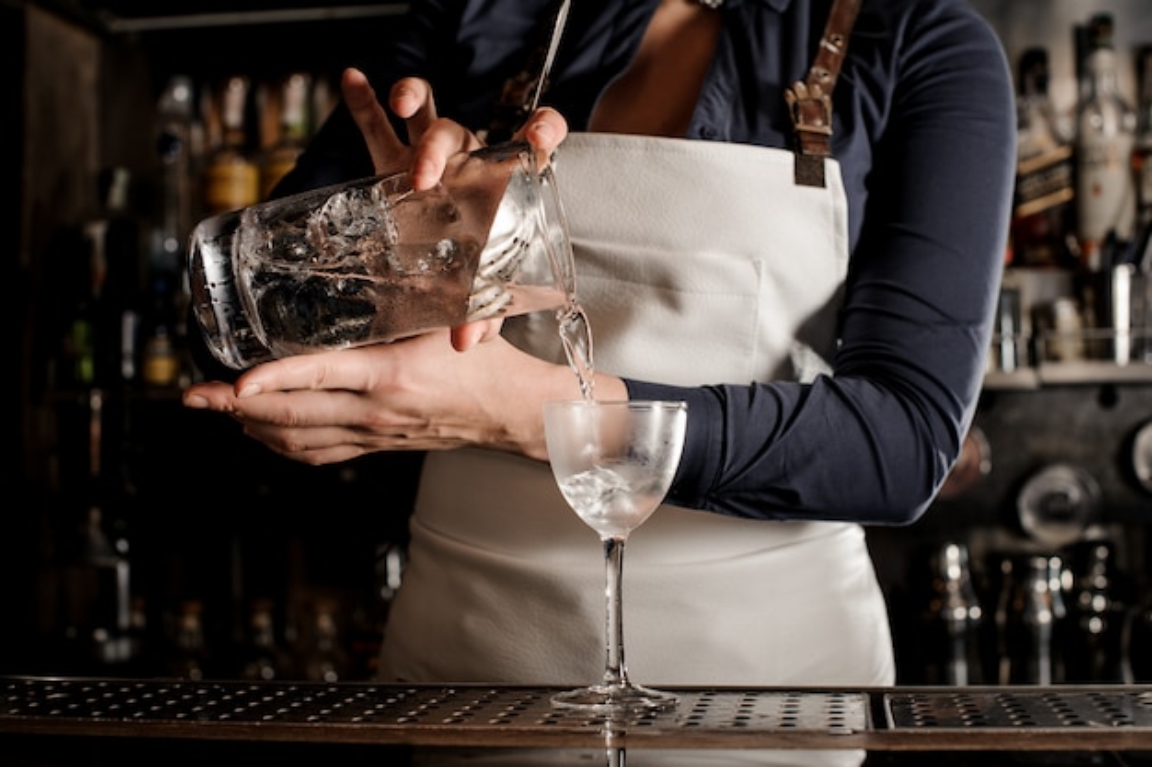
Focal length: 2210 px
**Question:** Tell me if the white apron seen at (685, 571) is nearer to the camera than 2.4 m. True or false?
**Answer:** True.

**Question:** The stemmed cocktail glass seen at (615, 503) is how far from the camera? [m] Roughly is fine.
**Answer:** 1.1 m.

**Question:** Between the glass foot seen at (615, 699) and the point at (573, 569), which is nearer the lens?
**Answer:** The glass foot seen at (615, 699).

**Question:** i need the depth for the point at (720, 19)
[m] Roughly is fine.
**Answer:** 1.4 m.

